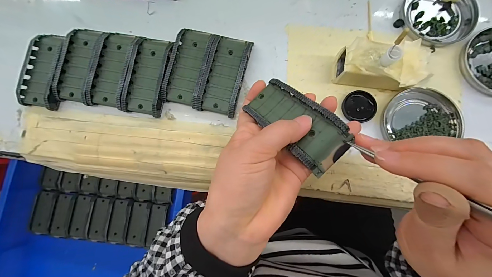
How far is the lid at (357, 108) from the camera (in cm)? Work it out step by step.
Opposite edges: (341, 106), (377, 106)
Physical span ≈ 4.0 cm
Apparent span = 377 - 341 = 36 px
Focal length ≈ 210 px
Depth = focal length × physical span / apparent span = 210 × 4.0 / 36 = 23.3 cm
